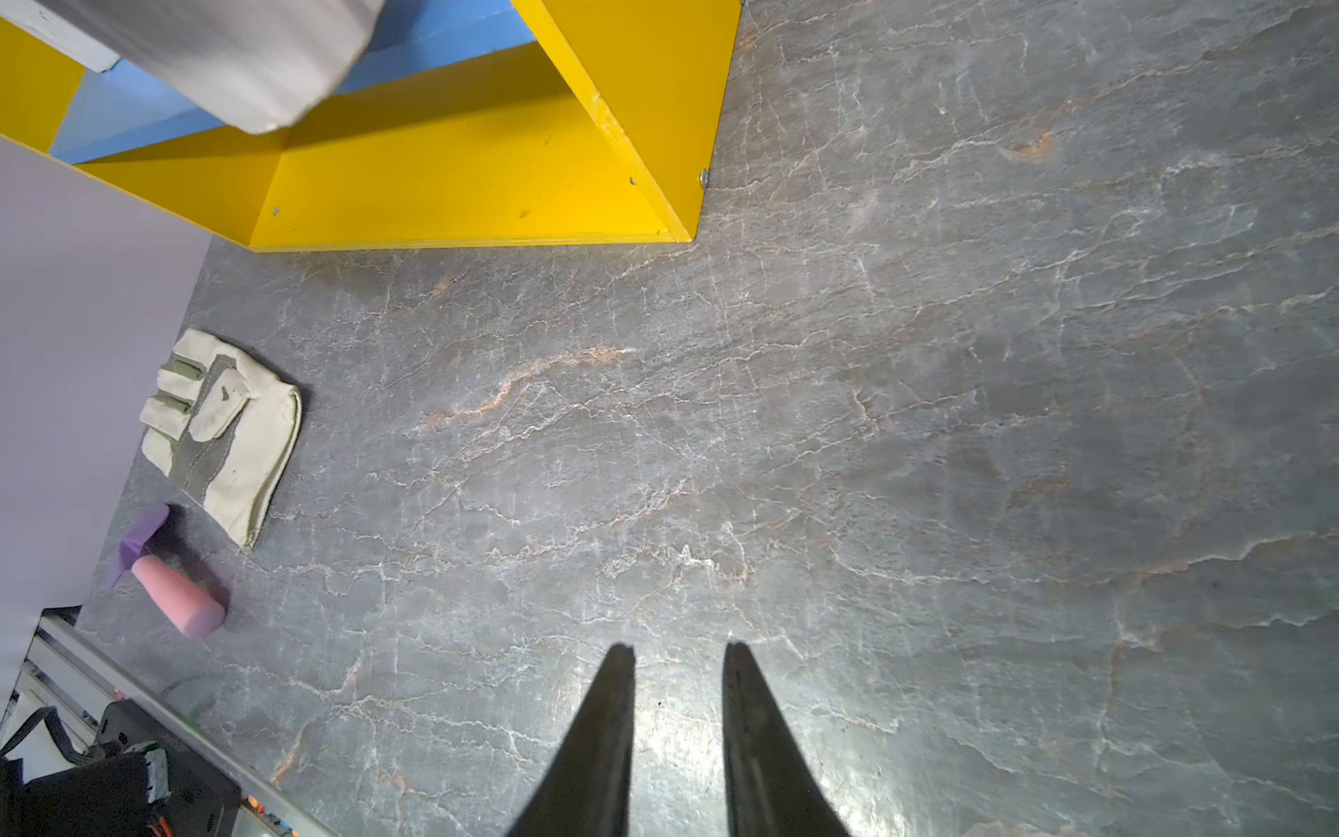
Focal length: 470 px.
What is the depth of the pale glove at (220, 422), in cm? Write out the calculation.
True span ~ 12.9 cm
Edges: (189, 497), (248, 356)
Span in pixels = sqrt((248 - 189)**2 + (497 - 356)**2) = 153 px
Distance = focal length * true span / span in pixels = 470 * 12.9 / 153 = 39.6 cm
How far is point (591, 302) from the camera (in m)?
0.301
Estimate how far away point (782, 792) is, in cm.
6.2
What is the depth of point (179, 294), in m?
0.517
